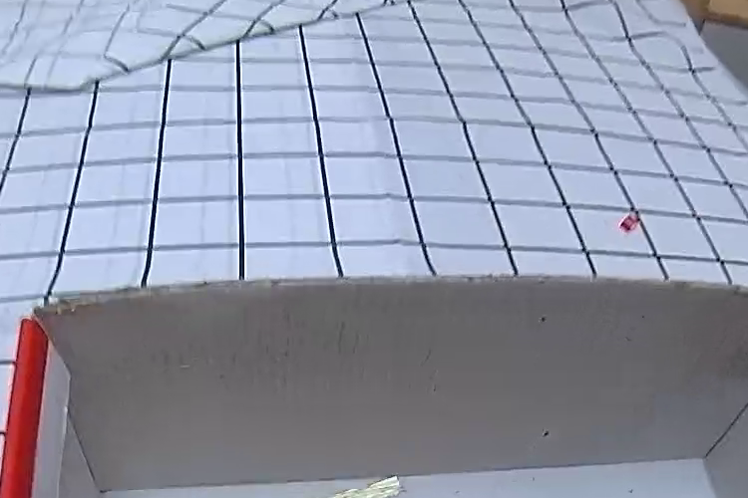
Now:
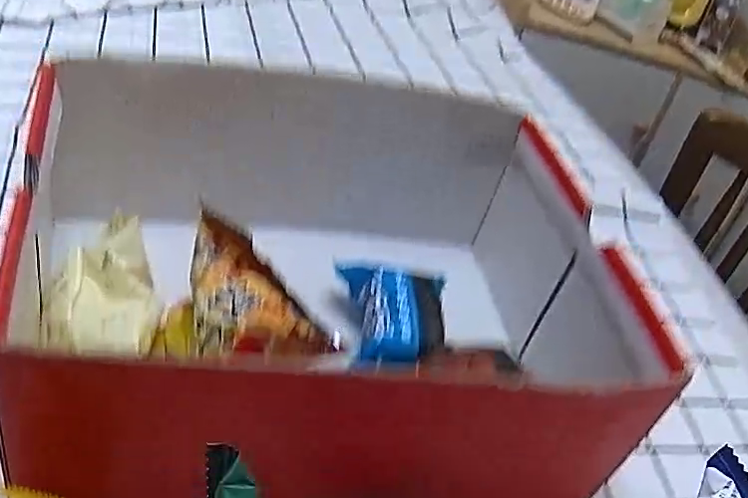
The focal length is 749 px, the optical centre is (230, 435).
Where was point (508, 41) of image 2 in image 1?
[693, 45]
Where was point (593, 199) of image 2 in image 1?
out of view
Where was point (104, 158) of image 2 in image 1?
[157, 426]
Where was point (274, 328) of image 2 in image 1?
out of view
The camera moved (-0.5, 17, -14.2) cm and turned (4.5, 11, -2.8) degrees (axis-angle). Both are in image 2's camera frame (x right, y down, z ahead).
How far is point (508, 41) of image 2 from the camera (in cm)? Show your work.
Match in image 1: (693, 45)
Lens distortion: too large to triangulate
Depth by eye ~ 72.8 cm
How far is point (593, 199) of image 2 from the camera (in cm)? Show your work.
Match in image 1: out of view, so can't triangulate
Depth by eye ~ 53.1 cm
